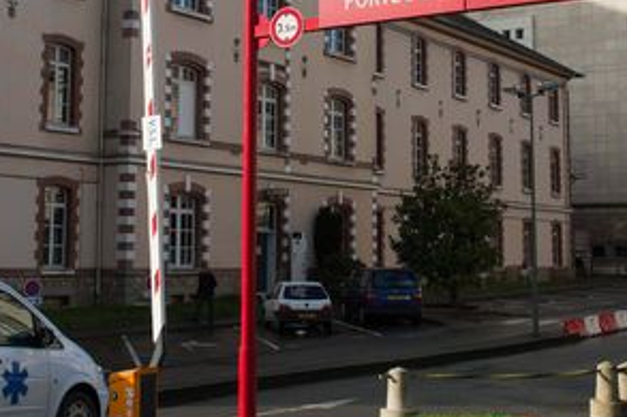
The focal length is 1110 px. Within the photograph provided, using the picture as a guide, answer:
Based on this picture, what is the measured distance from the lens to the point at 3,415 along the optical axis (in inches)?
401

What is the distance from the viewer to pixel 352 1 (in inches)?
371

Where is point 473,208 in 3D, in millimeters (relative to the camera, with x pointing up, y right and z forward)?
(16, 5547, 39148)

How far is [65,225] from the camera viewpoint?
30317mm

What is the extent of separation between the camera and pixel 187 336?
89.9 ft

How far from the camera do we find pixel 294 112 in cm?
3773

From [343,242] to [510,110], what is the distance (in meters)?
19.9

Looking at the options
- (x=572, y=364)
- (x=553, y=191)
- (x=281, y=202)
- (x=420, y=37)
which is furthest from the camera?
(x=553, y=191)

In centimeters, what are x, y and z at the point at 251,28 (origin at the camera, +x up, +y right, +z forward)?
(154, -53, 945)

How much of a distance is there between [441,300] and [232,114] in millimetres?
12868

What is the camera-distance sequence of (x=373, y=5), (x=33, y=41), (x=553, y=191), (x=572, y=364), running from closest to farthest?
(x=373, y=5) → (x=572, y=364) → (x=33, y=41) → (x=553, y=191)

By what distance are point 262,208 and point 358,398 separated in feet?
64.8

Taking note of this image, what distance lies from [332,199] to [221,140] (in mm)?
6281

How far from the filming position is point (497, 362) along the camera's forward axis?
77.5ft

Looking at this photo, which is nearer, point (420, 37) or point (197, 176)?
point (197, 176)

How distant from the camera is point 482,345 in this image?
26.3 m

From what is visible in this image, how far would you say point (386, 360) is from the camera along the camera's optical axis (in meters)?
22.7

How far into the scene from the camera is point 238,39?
35959 mm

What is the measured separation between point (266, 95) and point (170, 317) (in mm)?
9874

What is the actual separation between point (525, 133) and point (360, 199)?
1883 centimetres

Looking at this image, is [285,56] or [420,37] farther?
[420,37]

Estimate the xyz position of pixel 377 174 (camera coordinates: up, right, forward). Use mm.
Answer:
(1389, 2572, 45124)

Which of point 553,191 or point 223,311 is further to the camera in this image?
point 553,191
